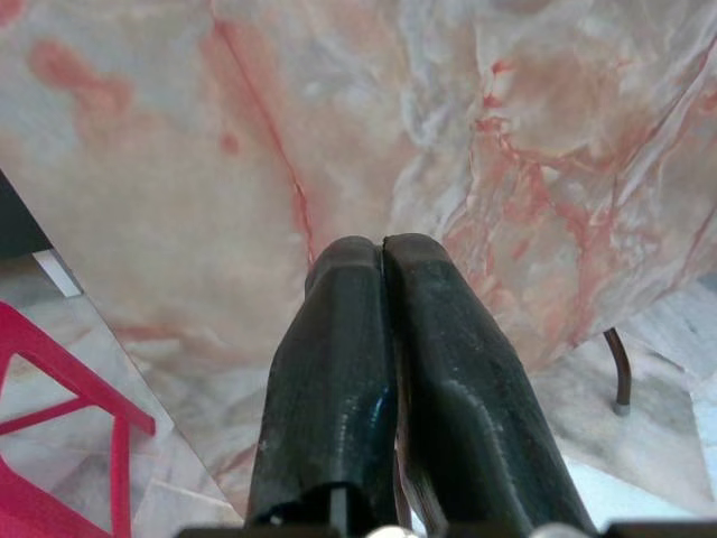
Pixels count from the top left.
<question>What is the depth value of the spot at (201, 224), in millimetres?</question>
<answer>I'd say 258mm.</answer>
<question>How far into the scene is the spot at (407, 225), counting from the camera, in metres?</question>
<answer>The camera is 0.34m from the spot at (407, 225).</answer>
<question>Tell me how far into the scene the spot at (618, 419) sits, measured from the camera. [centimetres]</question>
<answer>It's roughly 87cm from the lens.</answer>
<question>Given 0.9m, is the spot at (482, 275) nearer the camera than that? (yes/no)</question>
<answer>Yes.</answer>
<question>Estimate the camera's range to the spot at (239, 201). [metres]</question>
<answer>0.26m, roughly.</answer>
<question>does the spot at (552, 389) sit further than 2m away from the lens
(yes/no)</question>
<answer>No.</answer>
